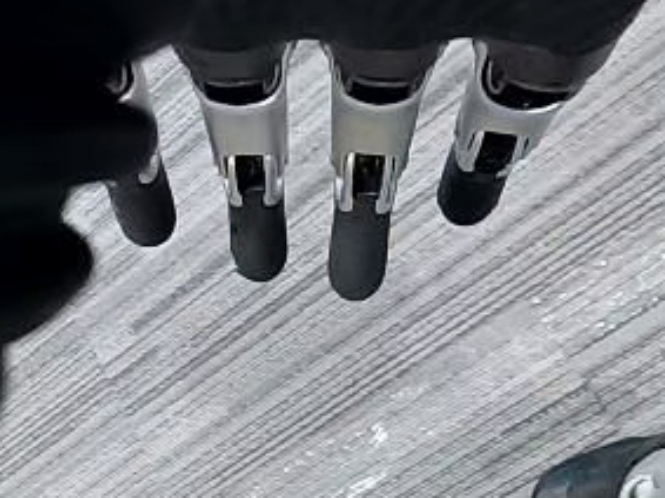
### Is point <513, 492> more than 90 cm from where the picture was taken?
No.

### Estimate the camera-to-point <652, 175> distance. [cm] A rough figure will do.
55

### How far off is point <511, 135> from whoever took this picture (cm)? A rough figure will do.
14

